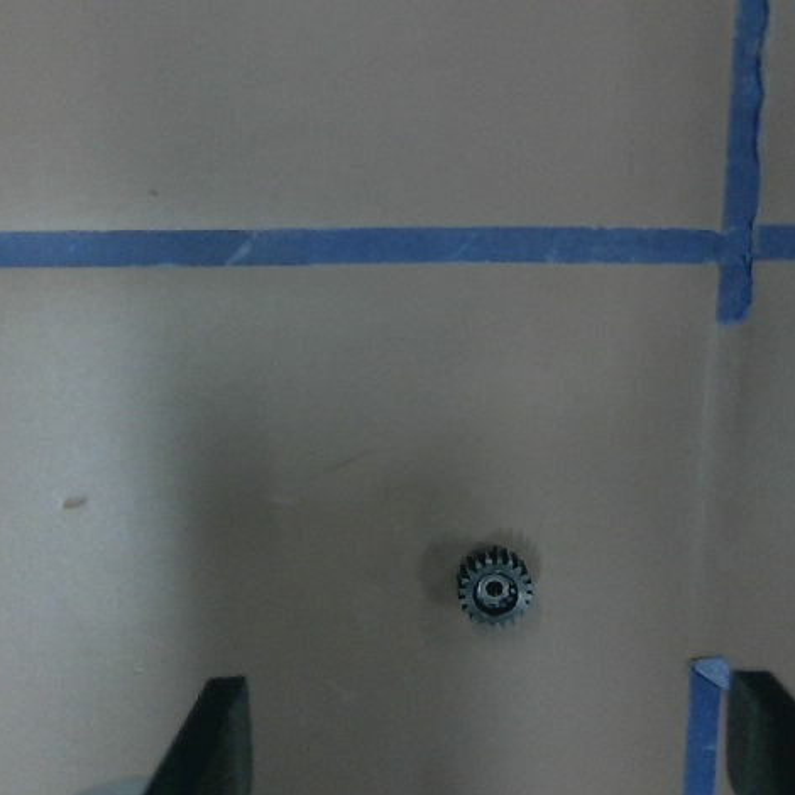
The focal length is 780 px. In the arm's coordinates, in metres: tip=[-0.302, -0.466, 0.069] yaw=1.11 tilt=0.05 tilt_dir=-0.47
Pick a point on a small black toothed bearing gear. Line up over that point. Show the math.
Small black toothed bearing gear: pixel (494, 582)
Where the gripper would land: (464, 565)
Gap right in the image ≈ 0.009 m
Gap up in the image ≈ -0.005 m
Image right, in the arm's axes = (cos(yaw), sin(yaw)) = (cos(1.11), sin(1.11)) = (0.445, 0.896)
Image up, in the arm's axes = (-sin(yaw), cos(yaw)) = (-0.896, 0.445)
Move = gap right × image right + gap up × image up = 0.009 × (0.445, 0.896) + (-0.005) × (-0.896, 0.445) = (0.008, 0.006) m
Goal = tip + move = (-0.302, -0.466) + (0.008, 0.006) = (-0.294, -0.460) m
Length of the move = √(0.008² + 0.006²) = 0.010 m
Lined up already (within 0.02 m)? 0.010 < 0.02, so yes
